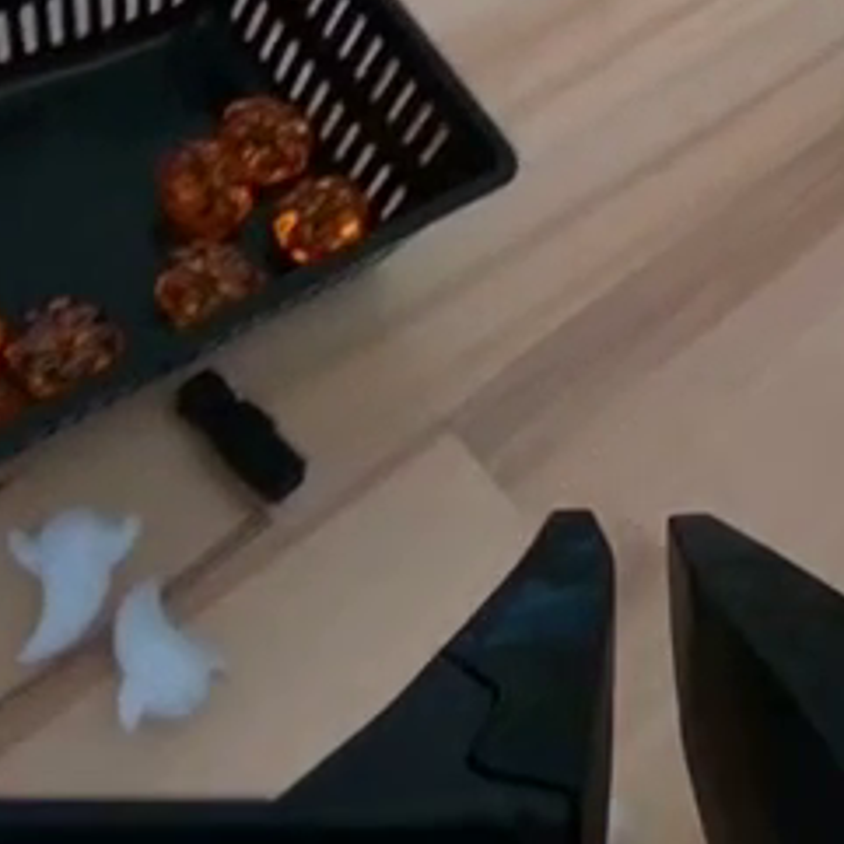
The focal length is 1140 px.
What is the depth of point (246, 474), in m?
0.257
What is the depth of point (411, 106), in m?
0.276
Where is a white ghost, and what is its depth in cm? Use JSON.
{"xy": [75, 551], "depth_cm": 23.6}
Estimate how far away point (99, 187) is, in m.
0.279
